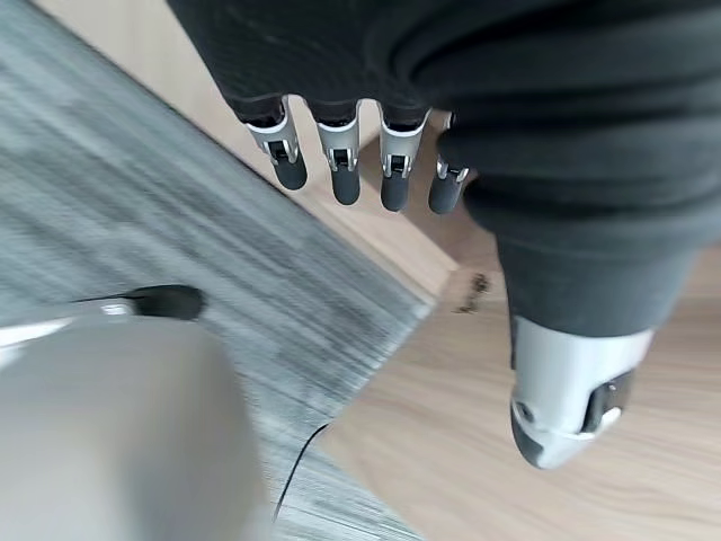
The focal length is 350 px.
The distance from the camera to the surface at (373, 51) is 6 centimeters.
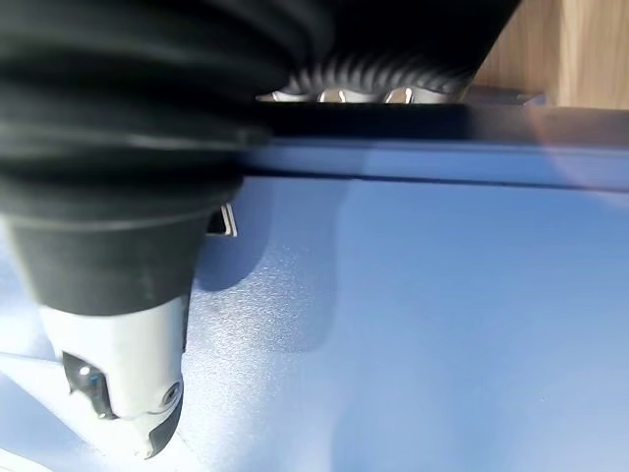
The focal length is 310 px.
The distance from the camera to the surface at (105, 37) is 4 centimeters.
